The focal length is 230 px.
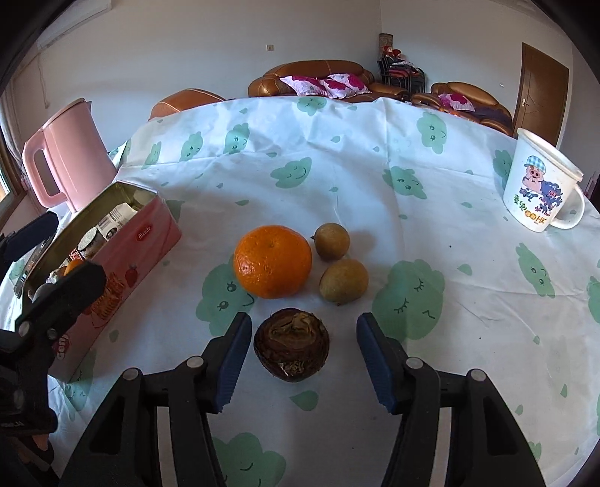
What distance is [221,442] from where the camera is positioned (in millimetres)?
86

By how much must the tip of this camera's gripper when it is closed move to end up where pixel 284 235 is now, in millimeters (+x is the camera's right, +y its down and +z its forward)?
(-12, -50, 3)

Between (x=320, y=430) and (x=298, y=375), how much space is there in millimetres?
33

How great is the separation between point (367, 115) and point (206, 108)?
0.282 m

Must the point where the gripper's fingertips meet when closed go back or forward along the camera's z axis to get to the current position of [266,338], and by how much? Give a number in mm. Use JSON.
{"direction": "back", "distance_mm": 23}

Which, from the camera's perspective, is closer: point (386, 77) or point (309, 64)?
point (309, 64)

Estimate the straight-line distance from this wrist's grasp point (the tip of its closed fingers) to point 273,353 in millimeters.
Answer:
33

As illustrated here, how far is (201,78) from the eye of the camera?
1.660 meters

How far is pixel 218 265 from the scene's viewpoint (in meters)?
0.165

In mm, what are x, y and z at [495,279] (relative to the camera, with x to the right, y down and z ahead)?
(150, 17, 133)

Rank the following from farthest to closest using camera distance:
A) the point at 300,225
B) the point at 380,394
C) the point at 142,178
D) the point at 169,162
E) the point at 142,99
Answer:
the point at 142,99
the point at 169,162
the point at 142,178
the point at 300,225
the point at 380,394

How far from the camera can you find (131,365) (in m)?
0.112

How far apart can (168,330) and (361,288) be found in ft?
0.419

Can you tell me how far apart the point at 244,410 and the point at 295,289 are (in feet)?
0.246

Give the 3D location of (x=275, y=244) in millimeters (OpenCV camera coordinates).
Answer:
(-15, -7, 128)

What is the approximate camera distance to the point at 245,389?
10.7cm

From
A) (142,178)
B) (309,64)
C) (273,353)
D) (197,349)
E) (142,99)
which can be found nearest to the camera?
(273,353)

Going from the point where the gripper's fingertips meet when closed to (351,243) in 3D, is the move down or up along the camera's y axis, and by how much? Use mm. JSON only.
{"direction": "up", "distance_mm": 47}

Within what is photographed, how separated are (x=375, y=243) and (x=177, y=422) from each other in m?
0.157

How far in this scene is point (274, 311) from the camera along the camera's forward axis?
0.137 metres

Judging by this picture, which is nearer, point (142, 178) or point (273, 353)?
point (273, 353)

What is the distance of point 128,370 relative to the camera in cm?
6.0

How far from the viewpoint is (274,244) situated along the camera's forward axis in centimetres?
12.8

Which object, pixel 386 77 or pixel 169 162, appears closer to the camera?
pixel 169 162

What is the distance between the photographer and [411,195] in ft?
0.659

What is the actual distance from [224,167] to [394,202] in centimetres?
20.9

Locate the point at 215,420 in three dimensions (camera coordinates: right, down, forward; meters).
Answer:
(-0.047, 0.087, 0.094)
